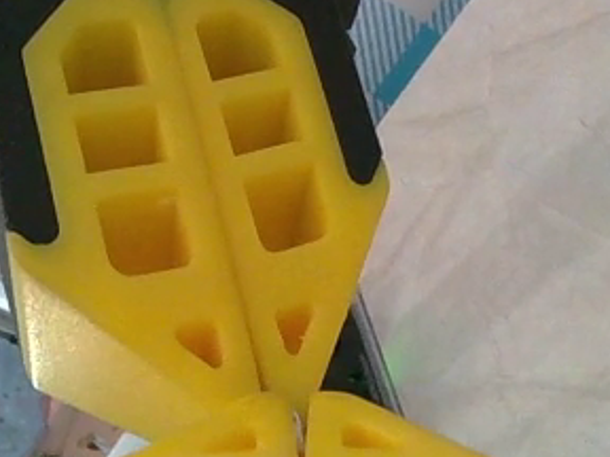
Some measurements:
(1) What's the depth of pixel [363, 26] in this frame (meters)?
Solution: About 0.788 m
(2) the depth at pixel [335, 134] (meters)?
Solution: About 0.112 m
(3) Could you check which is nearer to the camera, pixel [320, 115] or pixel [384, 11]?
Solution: Pixel [320, 115]
